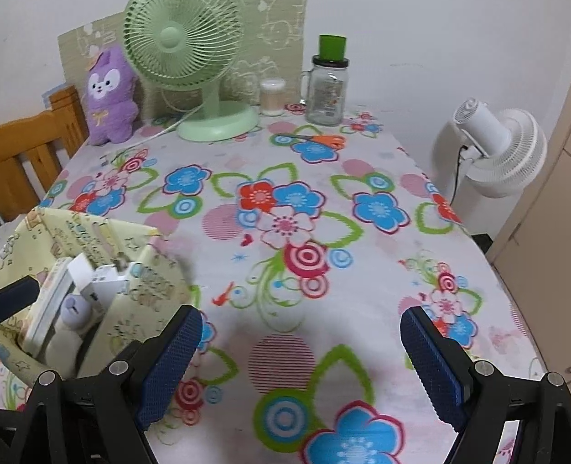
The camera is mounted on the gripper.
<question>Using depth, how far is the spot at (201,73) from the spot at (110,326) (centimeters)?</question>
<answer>39.8 cm.</answer>
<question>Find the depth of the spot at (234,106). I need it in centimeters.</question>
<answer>56.8 cm.</answer>
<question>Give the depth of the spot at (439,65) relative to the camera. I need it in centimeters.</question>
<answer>58.6 cm.</answer>
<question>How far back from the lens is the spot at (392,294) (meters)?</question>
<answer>0.279 m.</answer>
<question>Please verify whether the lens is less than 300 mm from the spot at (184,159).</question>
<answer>No.</answer>
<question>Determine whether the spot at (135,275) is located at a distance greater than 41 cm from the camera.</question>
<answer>No.</answer>
